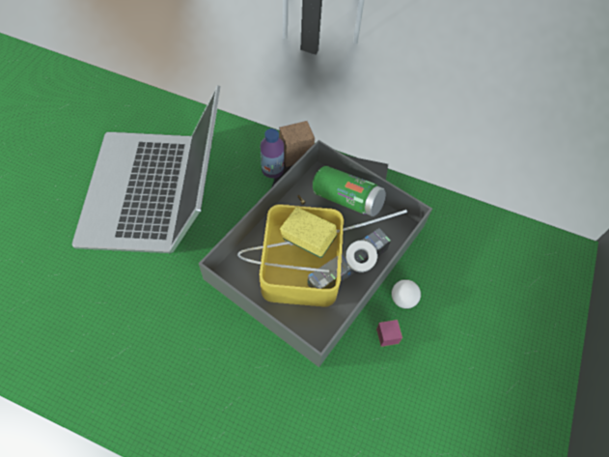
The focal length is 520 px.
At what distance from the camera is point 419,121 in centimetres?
253.9

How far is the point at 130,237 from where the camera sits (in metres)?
1.119

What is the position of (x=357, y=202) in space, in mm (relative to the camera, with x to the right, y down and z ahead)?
(110, -54, 1083)

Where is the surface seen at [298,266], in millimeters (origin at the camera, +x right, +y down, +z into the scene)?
(-12, 80, 1106)

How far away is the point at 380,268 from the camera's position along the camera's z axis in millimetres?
1115

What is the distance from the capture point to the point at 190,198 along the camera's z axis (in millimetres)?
1039

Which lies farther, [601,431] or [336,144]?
[336,144]

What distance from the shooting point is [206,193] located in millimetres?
1197

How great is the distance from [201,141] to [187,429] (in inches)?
22.49

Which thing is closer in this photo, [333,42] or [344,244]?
[344,244]

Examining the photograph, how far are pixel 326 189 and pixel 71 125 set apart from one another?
0.667 m

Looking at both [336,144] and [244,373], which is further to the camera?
[336,144]

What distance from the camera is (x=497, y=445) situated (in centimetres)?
94.9

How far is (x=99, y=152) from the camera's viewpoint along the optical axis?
1231 millimetres

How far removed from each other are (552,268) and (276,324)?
0.617 metres

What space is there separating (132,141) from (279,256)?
46.9 centimetres

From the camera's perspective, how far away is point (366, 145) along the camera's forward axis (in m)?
2.451
